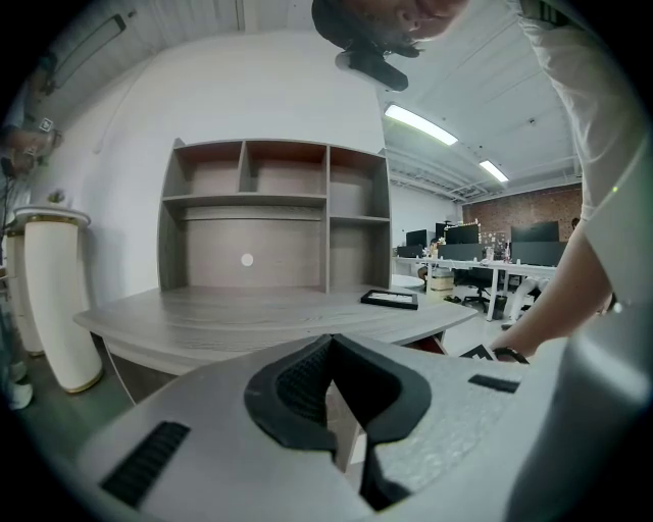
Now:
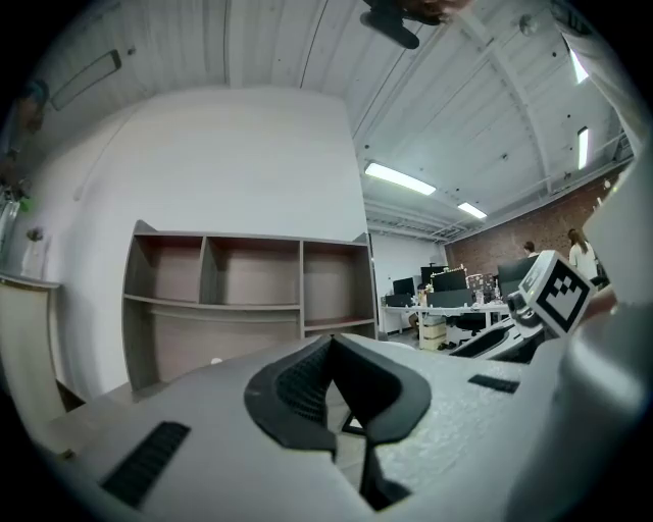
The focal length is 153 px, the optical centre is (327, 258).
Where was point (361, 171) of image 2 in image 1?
[381, 112]
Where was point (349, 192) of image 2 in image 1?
[369, 120]
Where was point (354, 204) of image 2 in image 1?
[374, 130]
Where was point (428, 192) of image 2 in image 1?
[449, 142]
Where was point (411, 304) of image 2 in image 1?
[422, 255]
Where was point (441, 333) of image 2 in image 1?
[448, 287]
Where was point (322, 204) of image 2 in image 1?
[345, 127]
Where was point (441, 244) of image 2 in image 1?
[459, 203]
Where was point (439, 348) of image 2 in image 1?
[444, 301]
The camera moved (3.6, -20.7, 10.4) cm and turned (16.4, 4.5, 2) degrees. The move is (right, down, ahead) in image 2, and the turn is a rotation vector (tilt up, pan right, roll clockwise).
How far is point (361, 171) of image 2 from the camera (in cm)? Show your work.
In image 1: (381, 112)
Lens distortion: too large to triangulate
Depth: about 215.9 cm
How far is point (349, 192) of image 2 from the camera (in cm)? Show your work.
In image 1: (369, 120)
Lens distortion: too large to triangulate
Depth: about 78.5 cm
